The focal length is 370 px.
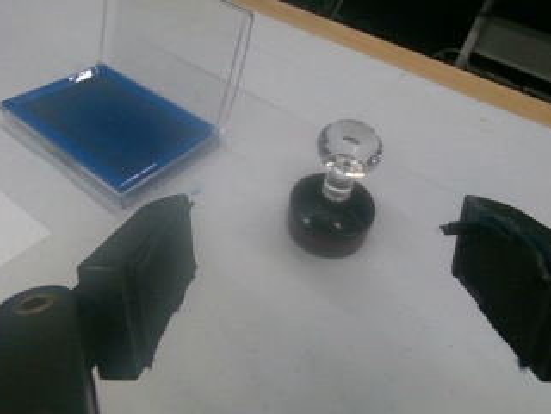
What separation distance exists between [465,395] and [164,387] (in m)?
0.145

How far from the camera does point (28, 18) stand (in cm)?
40.2

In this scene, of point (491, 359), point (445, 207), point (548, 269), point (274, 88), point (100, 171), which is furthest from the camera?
point (274, 88)

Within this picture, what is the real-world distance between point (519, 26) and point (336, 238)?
1603mm

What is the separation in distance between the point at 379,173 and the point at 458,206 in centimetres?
6.2

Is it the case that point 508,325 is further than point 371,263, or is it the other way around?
point 371,263

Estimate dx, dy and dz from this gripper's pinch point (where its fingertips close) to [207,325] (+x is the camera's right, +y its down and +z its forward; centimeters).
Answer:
(-4.9, 5.2, 8.1)

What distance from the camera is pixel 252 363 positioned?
0.182m

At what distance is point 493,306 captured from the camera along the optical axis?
0.269 feet

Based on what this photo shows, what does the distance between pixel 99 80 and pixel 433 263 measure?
289 millimetres

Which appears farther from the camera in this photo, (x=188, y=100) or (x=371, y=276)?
(x=188, y=100)

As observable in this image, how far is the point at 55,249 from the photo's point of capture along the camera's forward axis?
0.217 meters

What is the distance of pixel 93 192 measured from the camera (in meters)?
0.248

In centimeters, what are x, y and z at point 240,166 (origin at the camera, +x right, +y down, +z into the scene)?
(-2.5, -3.0, 27.5)

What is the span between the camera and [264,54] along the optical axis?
39.3 centimetres

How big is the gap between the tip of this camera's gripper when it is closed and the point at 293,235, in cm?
12.3

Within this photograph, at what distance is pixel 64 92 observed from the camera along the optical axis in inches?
11.57

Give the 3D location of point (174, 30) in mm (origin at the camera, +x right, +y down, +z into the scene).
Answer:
(-74, -130, 278)

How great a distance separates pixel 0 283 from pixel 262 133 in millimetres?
195

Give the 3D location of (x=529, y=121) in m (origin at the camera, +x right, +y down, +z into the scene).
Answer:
(0.246, -0.082, 0.347)

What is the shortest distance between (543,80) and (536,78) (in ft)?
0.085

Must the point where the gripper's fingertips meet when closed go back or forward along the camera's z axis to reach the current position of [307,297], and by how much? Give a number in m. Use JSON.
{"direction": "forward", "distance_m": 0.096}

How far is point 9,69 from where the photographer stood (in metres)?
0.336

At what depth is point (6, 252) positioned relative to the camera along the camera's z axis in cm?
21.3

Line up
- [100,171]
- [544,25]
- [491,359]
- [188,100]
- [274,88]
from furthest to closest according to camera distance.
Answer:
[544,25]
[274,88]
[188,100]
[100,171]
[491,359]

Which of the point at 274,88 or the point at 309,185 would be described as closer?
the point at 309,185

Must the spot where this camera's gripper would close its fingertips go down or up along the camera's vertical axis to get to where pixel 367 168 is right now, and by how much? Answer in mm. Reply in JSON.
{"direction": "up", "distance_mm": 28}
